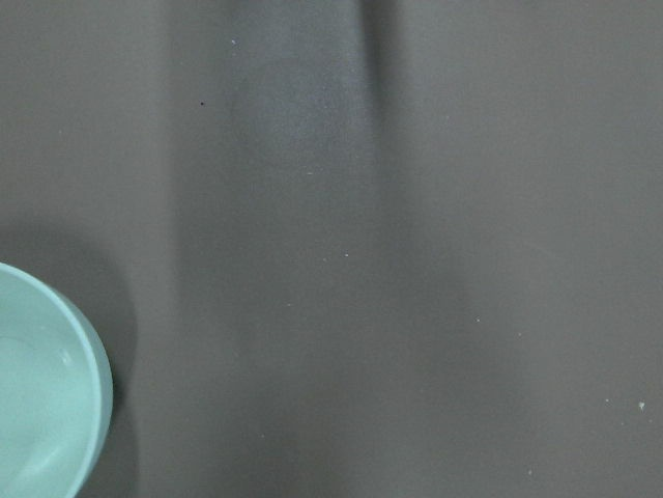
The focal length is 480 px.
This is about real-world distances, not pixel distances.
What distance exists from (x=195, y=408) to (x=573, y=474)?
20.8 cm

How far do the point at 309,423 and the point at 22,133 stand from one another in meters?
0.237

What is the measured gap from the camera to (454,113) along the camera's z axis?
290mm

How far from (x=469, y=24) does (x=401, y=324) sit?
191 mm

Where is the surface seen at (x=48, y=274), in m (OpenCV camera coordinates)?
(-0.161, 0.015, 0.270)

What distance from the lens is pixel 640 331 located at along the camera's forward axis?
10.70 inches

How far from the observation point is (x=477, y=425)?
0.262 m

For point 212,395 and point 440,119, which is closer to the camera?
point 212,395

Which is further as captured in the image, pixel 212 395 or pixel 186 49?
pixel 186 49

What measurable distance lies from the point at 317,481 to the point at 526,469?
0.113 meters

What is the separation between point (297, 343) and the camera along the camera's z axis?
26.7 cm

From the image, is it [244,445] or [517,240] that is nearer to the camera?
[244,445]

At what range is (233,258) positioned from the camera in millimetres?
273

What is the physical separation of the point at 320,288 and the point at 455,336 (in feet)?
0.263

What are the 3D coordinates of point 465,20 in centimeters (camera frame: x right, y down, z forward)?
(8.3, -14.2, 30.0)

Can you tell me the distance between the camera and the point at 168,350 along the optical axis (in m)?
0.265

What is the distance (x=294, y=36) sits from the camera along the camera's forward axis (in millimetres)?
296

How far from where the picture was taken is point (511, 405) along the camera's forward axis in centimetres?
26.4

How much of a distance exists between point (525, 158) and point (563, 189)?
0.028 meters

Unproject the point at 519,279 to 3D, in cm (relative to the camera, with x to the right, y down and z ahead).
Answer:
(10.7, 1.8, 27.5)

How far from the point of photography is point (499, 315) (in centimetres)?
27.2
